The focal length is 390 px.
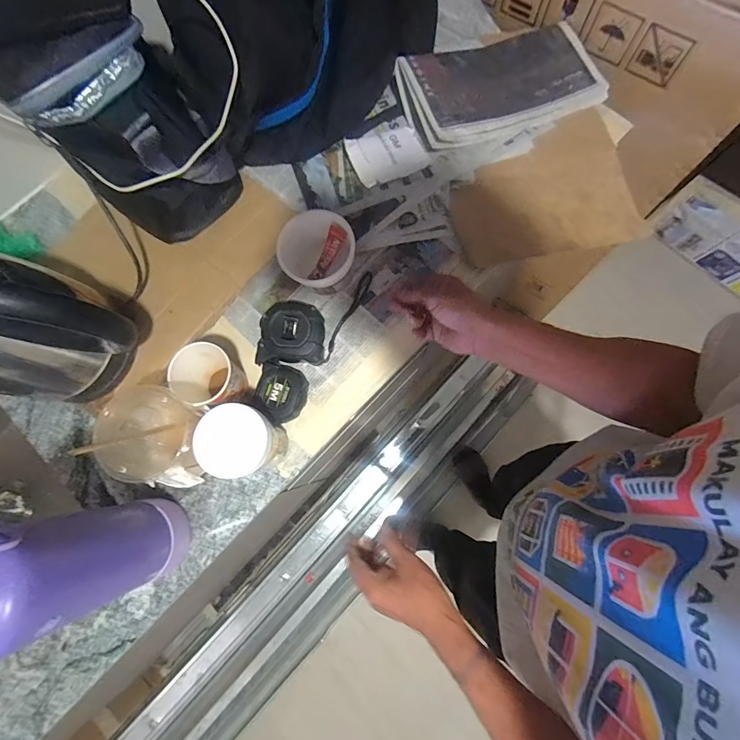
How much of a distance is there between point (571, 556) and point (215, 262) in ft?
1.76

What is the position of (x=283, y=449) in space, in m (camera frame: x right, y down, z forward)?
(-0.106, 0.098, 0.477)

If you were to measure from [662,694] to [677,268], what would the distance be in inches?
69.24

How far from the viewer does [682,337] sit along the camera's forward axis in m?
1.53

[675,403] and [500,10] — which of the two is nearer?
[675,403]

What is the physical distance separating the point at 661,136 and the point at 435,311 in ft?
1.91

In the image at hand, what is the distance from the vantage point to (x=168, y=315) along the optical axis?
53.4 cm

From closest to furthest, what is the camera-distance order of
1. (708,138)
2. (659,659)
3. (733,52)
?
(659,659) < (733,52) < (708,138)

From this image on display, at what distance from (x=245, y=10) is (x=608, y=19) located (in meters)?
0.55

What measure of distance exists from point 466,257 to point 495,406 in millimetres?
880

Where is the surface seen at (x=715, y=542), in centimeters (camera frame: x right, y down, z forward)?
(19.2, 9.6, 21.6)

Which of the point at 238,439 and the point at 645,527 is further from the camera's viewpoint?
the point at 238,439

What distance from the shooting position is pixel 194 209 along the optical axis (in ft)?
1.74

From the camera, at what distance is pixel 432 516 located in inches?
52.31

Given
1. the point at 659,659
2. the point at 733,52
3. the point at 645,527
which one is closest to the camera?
the point at 659,659

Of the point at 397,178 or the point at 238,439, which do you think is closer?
the point at 238,439

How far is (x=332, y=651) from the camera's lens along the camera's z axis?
1318 mm

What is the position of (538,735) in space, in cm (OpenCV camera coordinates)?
(14.7, 32.0, 34.0)

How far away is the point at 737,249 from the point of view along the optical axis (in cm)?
133.6

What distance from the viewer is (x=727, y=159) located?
117.1 centimetres

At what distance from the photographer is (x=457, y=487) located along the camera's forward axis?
1344mm

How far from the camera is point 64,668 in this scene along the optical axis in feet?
1.52

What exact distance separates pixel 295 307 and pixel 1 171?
516 millimetres
